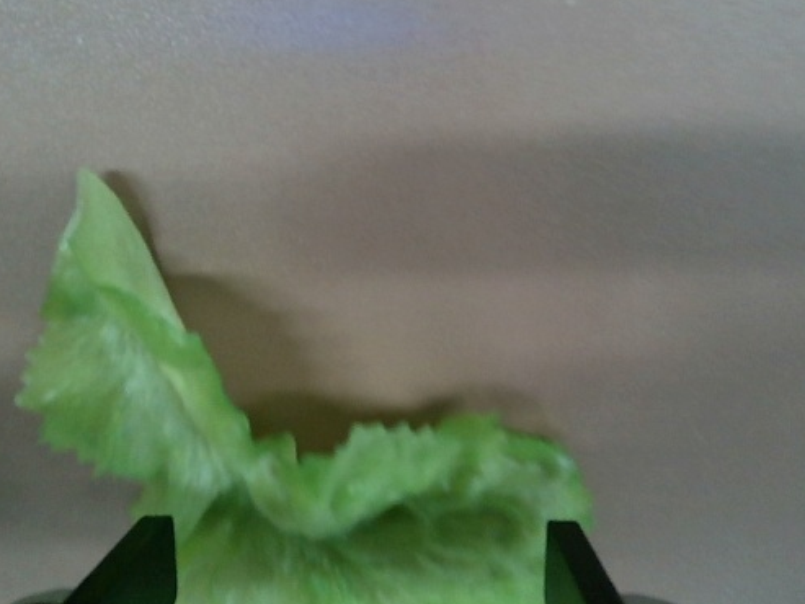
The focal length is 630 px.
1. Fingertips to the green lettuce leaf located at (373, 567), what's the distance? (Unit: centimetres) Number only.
0.9
